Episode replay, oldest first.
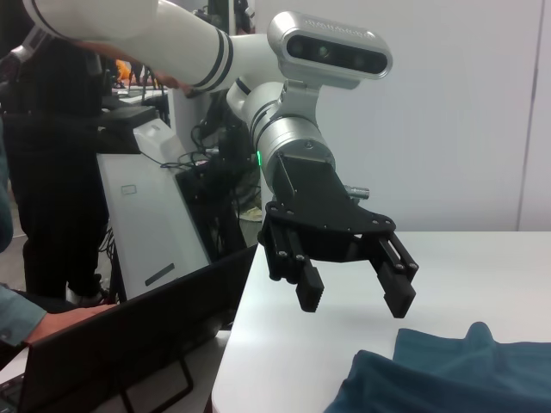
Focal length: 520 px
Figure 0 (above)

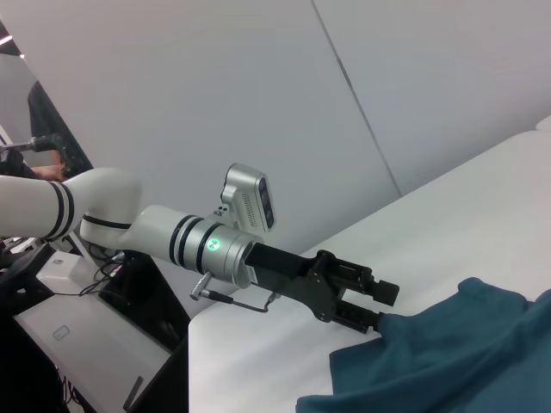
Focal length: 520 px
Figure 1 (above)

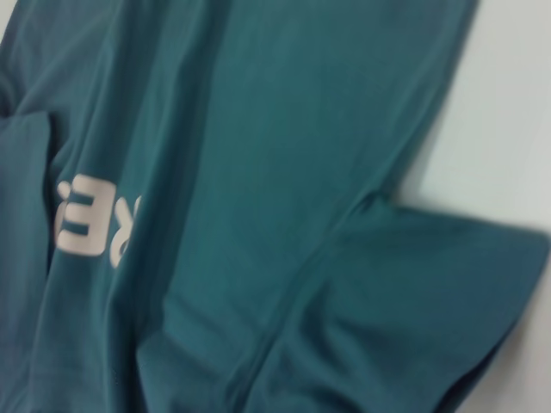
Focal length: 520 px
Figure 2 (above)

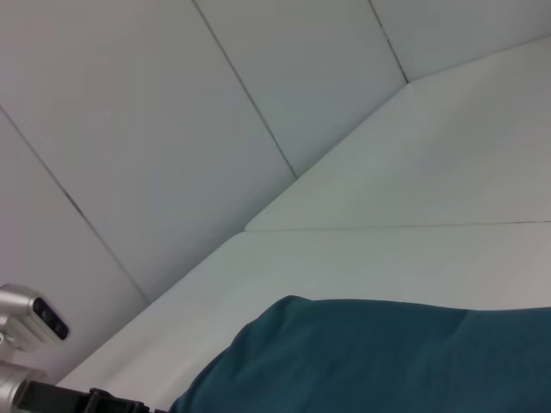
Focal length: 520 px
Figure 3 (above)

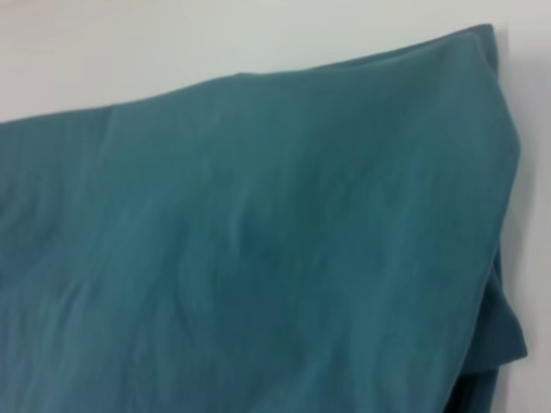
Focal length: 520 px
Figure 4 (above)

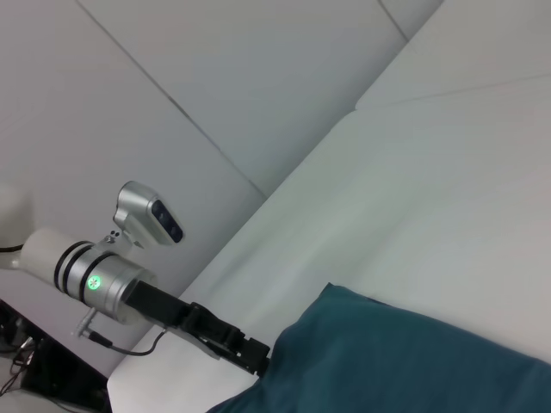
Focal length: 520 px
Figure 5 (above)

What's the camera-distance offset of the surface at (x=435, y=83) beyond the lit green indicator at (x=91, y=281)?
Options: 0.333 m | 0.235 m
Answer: 0.235 m
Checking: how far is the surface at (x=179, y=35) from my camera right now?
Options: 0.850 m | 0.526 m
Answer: 0.850 m
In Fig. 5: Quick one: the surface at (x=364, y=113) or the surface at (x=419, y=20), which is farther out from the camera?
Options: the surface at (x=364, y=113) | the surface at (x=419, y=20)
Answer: the surface at (x=419, y=20)
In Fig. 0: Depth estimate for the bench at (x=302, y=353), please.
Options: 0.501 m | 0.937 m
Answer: 0.501 m
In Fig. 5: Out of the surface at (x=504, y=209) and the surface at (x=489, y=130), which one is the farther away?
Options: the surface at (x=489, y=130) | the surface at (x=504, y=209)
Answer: the surface at (x=489, y=130)
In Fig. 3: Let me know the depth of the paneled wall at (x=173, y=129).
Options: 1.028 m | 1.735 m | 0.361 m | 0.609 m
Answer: 1.028 m
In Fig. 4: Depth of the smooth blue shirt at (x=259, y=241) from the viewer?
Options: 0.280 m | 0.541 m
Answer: 0.280 m
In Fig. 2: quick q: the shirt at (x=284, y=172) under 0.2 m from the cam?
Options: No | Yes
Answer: No
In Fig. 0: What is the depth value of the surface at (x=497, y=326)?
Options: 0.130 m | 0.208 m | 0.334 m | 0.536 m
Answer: 0.536 m
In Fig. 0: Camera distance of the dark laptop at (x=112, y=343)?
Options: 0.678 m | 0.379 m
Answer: 0.678 m
